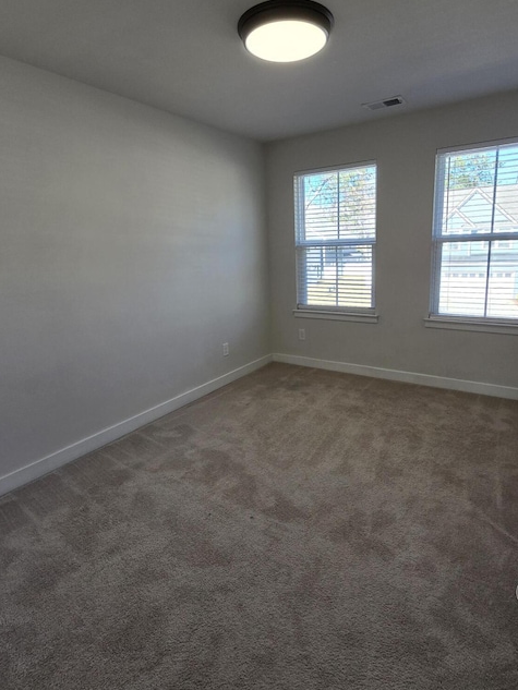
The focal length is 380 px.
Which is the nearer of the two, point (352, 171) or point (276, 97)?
point (276, 97)

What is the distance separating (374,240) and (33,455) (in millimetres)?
3318

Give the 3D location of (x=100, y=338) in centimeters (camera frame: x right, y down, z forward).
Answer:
(-114, -6, 285)

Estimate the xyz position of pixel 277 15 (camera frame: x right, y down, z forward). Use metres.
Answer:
(0.09, -1.52, 1.67)

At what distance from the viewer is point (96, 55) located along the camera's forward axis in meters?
2.15

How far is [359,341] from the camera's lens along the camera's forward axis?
13.2 ft

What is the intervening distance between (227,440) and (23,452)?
4.24 feet

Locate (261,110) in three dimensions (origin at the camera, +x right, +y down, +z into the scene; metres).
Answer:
(0.02, -1.97, 3.09)

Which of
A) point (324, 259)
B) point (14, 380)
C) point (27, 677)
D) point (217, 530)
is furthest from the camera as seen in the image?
point (324, 259)

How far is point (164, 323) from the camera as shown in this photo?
3304 mm

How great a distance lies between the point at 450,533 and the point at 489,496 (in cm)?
42

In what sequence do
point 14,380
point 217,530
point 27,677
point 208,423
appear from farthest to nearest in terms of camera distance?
point 208,423 > point 14,380 > point 217,530 > point 27,677

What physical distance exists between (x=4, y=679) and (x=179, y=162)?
3247mm

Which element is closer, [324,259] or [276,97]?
[276,97]

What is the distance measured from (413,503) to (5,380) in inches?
97.0

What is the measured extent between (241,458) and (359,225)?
2539mm

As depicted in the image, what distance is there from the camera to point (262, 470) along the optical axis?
2500mm

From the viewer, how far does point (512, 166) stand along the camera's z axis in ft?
9.57

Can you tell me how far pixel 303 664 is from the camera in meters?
1.37

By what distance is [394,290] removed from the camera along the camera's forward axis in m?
3.69

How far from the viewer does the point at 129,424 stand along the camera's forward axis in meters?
3.11

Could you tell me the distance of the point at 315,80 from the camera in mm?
2496

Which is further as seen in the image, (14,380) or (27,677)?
(14,380)
